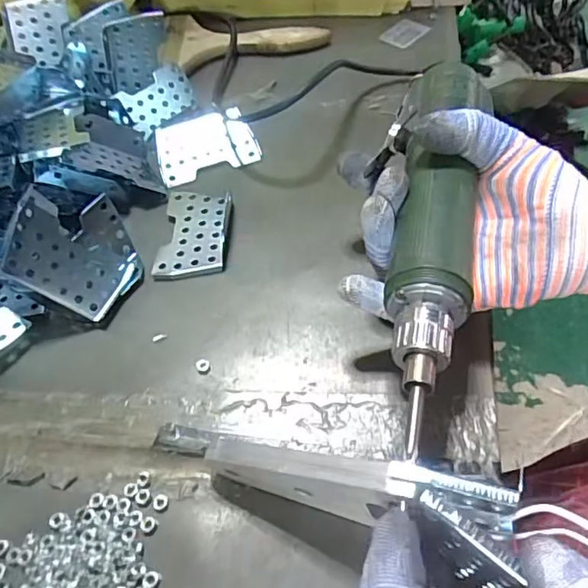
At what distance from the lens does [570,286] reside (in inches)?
10.55

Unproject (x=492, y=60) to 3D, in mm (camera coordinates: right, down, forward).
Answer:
(457, -538, 1267)

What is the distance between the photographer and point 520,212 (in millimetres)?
281

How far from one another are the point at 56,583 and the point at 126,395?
94 millimetres

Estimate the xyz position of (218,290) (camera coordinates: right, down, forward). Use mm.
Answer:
(-46, -2, 337)

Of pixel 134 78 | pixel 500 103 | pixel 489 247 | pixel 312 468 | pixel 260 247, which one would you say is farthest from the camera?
pixel 500 103

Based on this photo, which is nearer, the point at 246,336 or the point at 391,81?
the point at 246,336

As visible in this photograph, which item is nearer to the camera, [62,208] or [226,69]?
[62,208]

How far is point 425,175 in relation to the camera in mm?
279

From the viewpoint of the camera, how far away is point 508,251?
0.273m

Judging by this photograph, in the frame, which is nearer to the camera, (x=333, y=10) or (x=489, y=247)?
(x=489, y=247)

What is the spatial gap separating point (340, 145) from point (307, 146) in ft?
0.083

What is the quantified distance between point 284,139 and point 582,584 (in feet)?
1.106

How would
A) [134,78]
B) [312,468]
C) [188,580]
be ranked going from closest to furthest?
[312,468]
[188,580]
[134,78]

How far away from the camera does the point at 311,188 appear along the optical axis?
15.28 inches

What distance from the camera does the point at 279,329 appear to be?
320 millimetres

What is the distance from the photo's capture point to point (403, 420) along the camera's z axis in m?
0.283

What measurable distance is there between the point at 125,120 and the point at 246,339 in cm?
20.5

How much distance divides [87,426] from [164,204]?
0.164 m

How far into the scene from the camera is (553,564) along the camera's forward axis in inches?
6.77

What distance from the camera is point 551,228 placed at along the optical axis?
0.268 metres

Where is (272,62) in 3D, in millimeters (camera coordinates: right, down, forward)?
(-19, -202, 478)

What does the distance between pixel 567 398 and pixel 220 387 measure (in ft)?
3.206
